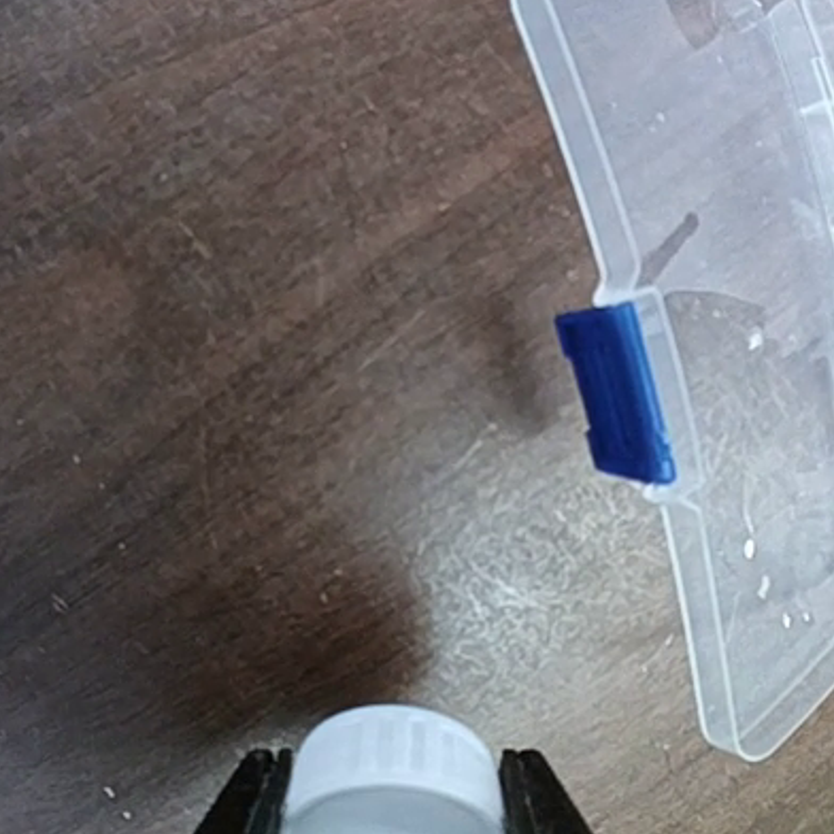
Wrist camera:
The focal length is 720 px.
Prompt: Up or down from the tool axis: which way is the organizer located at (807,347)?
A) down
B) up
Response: B

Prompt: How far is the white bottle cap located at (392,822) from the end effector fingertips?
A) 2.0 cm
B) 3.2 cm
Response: A

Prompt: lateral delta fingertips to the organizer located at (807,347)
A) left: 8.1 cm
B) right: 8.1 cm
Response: B

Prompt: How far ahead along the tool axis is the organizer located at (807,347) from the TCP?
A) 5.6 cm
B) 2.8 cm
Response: A

